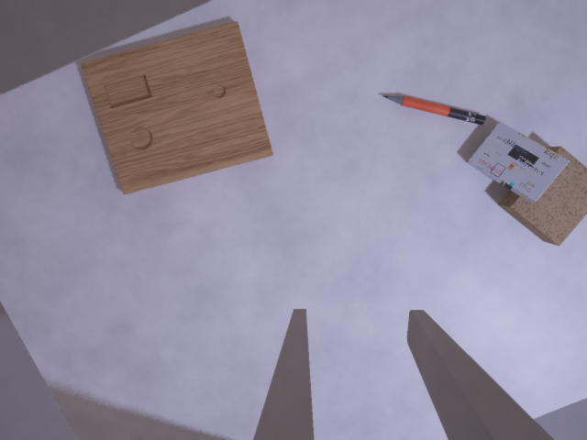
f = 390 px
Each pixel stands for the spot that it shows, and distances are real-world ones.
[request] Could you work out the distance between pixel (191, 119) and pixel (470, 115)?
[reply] Roughly 11 inches
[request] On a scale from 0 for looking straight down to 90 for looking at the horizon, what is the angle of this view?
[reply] Roughly 8°
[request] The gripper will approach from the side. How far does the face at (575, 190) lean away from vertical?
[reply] Roughly 90°
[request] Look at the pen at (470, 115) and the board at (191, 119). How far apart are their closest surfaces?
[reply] Roughly 5 inches
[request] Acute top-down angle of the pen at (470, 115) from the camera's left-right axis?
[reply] Roughly 13°
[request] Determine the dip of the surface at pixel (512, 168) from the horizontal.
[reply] Roughly 25°
